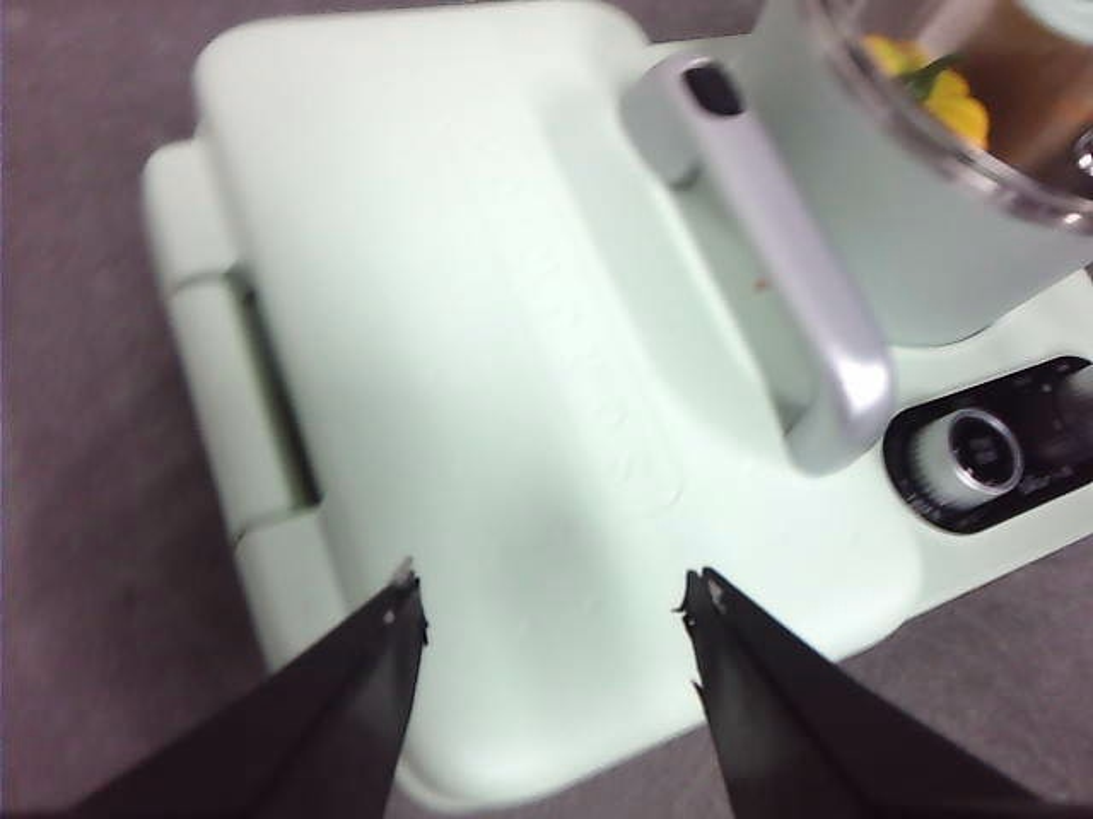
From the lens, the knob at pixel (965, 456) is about 0.27 meters away.
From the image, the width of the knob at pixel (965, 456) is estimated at 0.04 meters.
